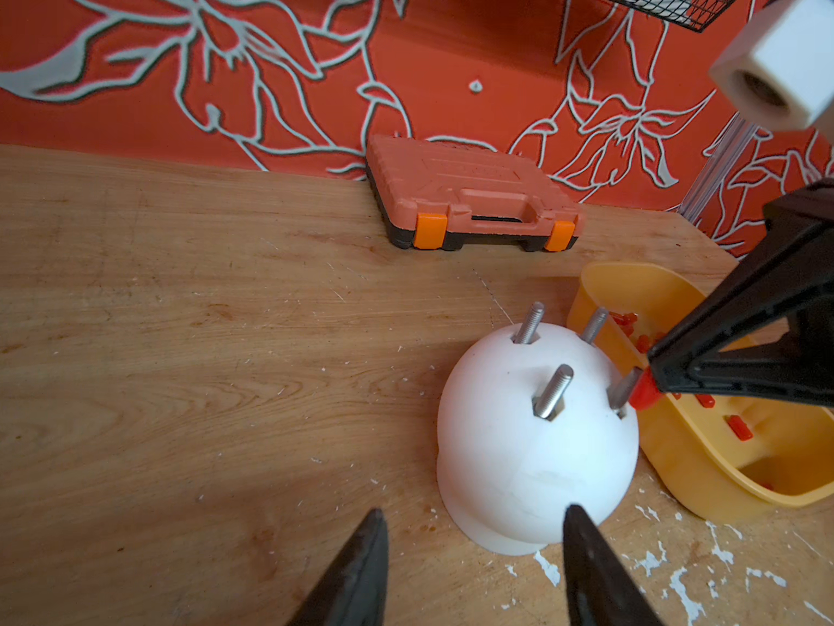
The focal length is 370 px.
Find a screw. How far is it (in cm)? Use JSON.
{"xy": [558, 385], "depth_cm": 16.2}
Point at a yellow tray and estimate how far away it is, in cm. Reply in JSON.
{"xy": [732, 478], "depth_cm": 23.7}
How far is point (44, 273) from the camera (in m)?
0.276
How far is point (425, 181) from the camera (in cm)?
43.7
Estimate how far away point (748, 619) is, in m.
0.238
